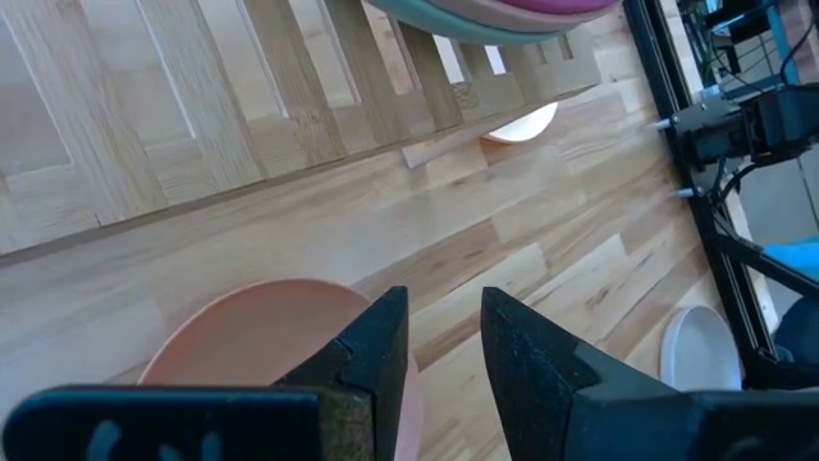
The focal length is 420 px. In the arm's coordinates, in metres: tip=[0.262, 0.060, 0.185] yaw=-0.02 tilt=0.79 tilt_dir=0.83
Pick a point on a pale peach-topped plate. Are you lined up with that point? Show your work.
Pale peach-topped plate: pixel (260, 331)
Going straight down, the gripper lands at: (264, 317)
Offset right in the picture ≈ -0.001 m
Offset up in the picture ≈ -0.009 m
Picture right, in the arm's axes = (cos(yaw), sin(yaw)) = (cos(-0.02), sin(-0.02)) = (1.000, -0.020)
Picture up, in the arm's axes = (-sin(yaw), cos(yaw)) = (0.020, 1.000)
Move = offset right × picture right + offset up × picture up = -0.001 × (1.000, -0.020) + (-0.009) × (0.020, 1.000) = (-0.001, -0.009) m
New position = tip + move = (0.262, 0.060) + (-0.001, -0.009) = (0.261, 0.051) m
Distance to move = √((-0.001)² + (-0.009)²) = 0.009 m
Lined up (within 0.02 m)? 0.009 < 0.02, so yes
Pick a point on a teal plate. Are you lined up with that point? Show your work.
Teal plate: pixel (428, 23)
Going straight down, the gripper lands at: (264, 317)
Offset right in the picture ≈ 0.001 m
Offset up in the picture ≈ 0.093 m
Picture right, in the arm's axes = (cos(yaw), sin(yaw)) = (cos(-0.02), sin(-0.02)) = (1.000, -0.020)
Picture up, in the arm's axes = (-sin(yaw), cos(yaw)) = (0.020, 1.000)
Move = offset right × picture right + offset up × picture up = 0.001 × (1.000, -0.020) + 0.093 × (0.020, 1.000) = (0.003, 0.093) m
New position = tip + move = (0.262, 0.060) + (0.003, 0.093) = (0.265, 0.153) m
Distance to move = √(0.003² + 0.093²) = 0.093 m
Lined up (within 0.02 m)? 0.093 ≥ 0.02, so no
